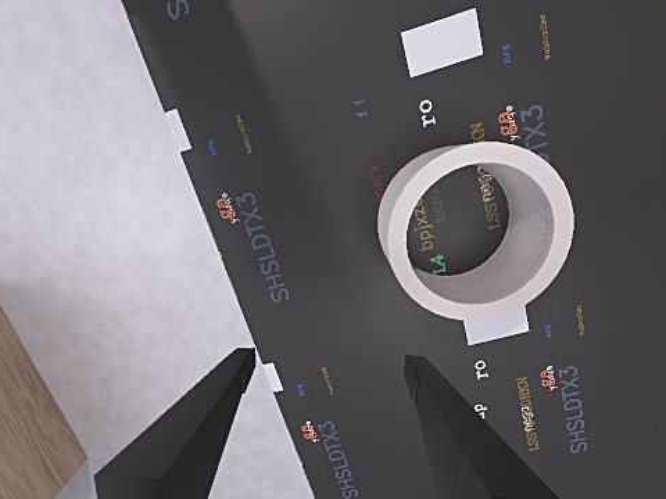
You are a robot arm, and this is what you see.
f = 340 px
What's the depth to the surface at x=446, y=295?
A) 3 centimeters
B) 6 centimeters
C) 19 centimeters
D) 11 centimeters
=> C)
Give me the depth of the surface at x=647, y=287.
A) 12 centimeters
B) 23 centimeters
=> B)
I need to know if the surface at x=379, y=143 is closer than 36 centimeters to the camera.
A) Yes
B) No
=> A)
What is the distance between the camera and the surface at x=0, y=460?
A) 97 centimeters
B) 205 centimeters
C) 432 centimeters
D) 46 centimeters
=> A)
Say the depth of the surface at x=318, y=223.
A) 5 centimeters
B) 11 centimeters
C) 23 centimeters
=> C)
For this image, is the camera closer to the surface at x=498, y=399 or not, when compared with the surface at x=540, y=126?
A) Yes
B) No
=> B)
